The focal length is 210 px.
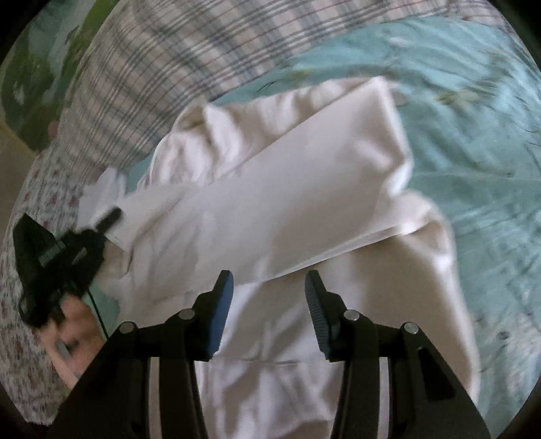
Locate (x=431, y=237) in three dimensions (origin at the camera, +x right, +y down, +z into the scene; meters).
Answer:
(0.101, 0.009, 0.100)

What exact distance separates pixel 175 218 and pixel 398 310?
1.039ft

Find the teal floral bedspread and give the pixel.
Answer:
(473,135)

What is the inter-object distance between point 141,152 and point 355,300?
0.618 meters

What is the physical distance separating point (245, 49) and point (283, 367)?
0.467 m

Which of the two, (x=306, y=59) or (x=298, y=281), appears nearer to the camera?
(x=298, y=281)

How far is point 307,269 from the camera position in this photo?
0.167m

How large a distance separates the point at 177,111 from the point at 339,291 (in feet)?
1.560

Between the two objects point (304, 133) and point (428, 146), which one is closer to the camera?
point (428, 146)

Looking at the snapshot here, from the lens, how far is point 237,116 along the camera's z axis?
11.63 inches

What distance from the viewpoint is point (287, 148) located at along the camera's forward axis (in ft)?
0.760

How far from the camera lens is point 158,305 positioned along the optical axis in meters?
0.258

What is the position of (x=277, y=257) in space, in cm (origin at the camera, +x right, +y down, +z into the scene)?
(0.9, 3.3, 19.5)

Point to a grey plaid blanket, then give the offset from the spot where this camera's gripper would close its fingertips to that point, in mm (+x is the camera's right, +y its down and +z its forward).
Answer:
(162, 78), offset (-223, -340, 188)

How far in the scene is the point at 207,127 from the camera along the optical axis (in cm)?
29.7

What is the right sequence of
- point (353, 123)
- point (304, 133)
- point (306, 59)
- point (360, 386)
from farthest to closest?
point (306, 59) > point (304, 133) > point (353, 123) > point (360, 386)

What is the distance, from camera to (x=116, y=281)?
32.8 cm

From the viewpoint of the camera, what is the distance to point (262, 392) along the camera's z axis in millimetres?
129

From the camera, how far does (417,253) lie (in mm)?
96

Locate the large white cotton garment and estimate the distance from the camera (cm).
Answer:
(270, 209), 22.3 cm
